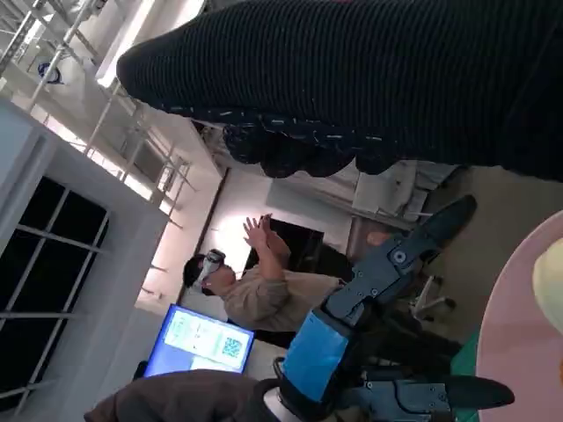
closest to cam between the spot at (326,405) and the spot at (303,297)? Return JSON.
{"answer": "spot at (326,405)"}
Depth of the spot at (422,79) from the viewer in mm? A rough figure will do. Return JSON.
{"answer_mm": 73}
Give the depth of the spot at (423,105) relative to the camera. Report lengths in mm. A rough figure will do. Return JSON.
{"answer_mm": 74}
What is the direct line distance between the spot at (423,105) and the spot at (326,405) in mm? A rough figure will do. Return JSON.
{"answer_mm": 173}
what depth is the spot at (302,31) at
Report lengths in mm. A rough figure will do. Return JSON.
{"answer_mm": 80}
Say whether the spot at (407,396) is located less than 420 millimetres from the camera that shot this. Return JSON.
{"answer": true}
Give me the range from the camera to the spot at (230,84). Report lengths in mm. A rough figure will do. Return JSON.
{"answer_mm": 86}
